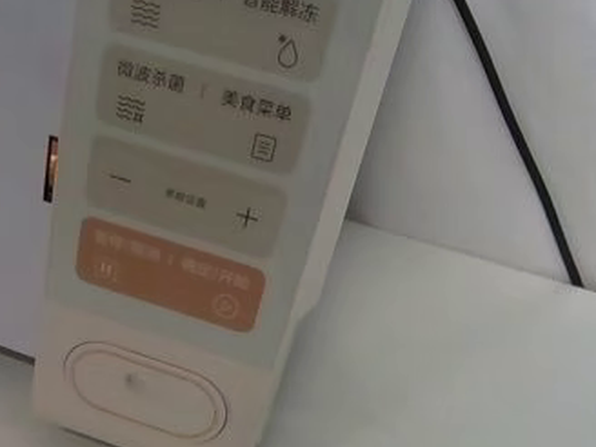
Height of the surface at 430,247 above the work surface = 0 cm
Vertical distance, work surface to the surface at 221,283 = 9 cm
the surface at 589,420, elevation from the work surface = 0 cm
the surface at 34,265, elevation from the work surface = 7 cm
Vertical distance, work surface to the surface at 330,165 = 13 cm
